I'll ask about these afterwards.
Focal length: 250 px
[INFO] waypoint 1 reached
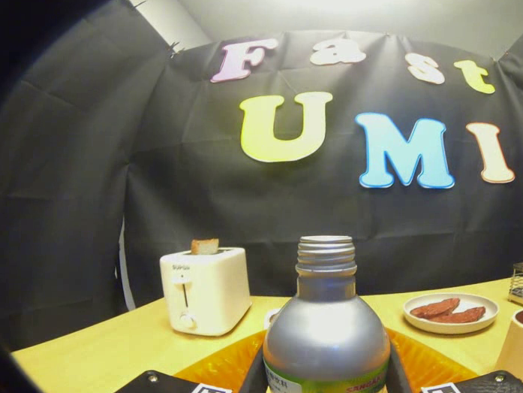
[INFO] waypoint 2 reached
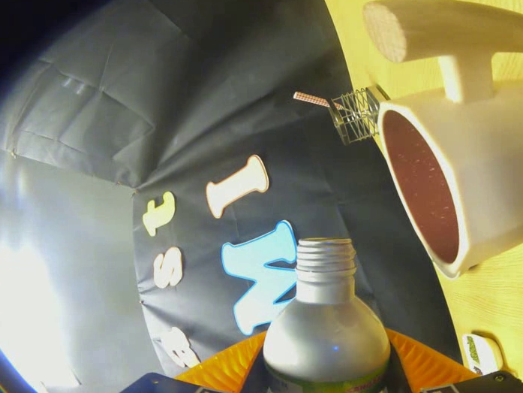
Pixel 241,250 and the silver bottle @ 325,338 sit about 27.3 in from each other.
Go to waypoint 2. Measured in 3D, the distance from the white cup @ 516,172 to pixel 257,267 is 28.1 in.
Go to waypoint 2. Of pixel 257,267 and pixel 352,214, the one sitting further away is pixel 257,267.
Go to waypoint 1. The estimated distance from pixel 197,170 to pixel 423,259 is 29.5 in.
